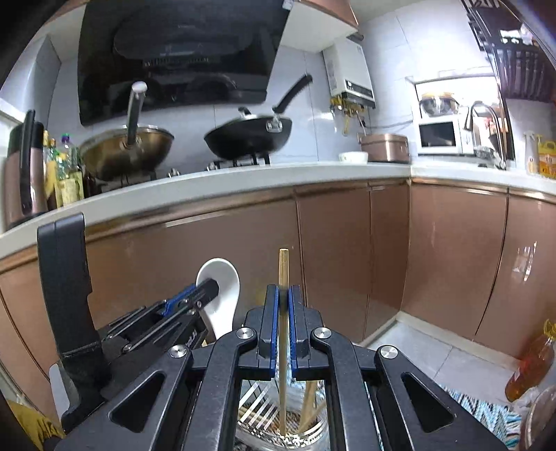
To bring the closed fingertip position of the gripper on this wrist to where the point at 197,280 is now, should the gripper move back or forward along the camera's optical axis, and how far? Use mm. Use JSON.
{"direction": "forward", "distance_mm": 60}

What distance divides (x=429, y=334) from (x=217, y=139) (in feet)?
4.13

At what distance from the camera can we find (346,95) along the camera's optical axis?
3.544 feet

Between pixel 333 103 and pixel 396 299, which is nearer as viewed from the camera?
pixel 396 299

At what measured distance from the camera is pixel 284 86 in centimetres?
101.5

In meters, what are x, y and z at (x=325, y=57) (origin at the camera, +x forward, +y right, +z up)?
(1.051, 0.287, 1.209)

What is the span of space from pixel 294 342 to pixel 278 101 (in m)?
1.23

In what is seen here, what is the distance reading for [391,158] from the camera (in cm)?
109.9

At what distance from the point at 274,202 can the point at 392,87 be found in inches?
56.94

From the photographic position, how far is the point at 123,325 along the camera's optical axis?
4.83 inches

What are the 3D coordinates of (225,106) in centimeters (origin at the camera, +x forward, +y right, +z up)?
(87.7, -28.0, 63.3)

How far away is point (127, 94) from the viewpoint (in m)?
0.56

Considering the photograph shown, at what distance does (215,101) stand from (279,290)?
1.01 metres

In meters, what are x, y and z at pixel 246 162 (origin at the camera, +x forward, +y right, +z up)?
(0.727, -0.130, 0.265)

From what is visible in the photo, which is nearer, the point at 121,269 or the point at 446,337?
the point at 121,269

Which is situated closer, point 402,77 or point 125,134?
point 125,134

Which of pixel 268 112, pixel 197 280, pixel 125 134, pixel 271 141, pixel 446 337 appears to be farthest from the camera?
pixel 268 112

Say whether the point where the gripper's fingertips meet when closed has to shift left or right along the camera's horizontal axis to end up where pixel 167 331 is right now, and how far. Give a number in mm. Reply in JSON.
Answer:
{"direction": "left", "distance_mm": 71}

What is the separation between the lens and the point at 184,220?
37.3cm

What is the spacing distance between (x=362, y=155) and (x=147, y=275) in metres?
1.18

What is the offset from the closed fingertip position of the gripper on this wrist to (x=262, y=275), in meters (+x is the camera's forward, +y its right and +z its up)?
(0.356, -0.048, -0.055)

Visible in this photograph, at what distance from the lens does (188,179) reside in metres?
0.36

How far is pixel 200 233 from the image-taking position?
394 mm

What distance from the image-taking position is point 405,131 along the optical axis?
117.4cm

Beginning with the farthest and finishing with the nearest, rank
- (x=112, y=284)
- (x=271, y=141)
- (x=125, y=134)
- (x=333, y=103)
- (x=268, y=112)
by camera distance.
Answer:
1. (x=333, y=103)
2. (x=268, y=112)
3. (x=271, y=141)
4. (x=125, y=134)
5. (x=112, y=284)

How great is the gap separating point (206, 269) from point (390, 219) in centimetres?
72.5

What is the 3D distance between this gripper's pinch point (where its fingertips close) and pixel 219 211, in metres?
0.32
